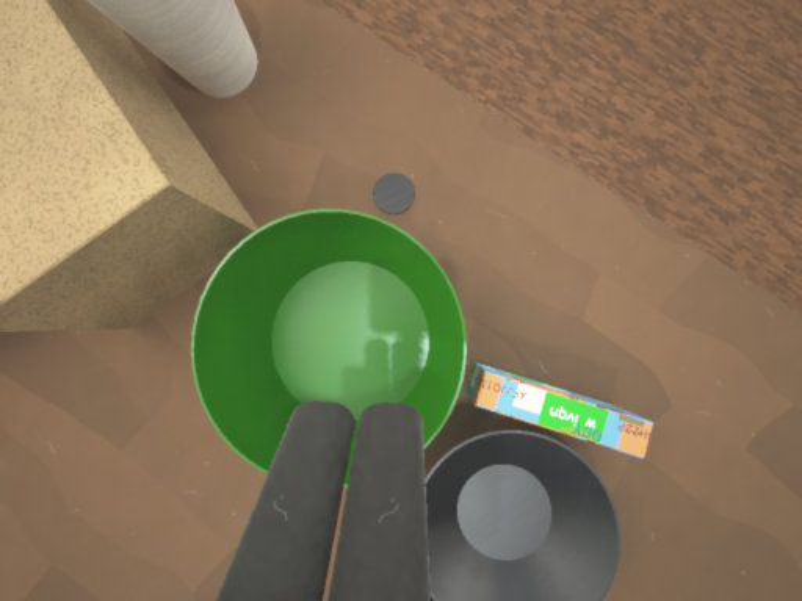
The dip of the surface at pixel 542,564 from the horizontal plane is 44°.
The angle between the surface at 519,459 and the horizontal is 43°.
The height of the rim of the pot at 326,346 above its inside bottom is 2.2 in.
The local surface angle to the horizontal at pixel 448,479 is 44°.
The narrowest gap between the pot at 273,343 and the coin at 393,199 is 1.2 in.
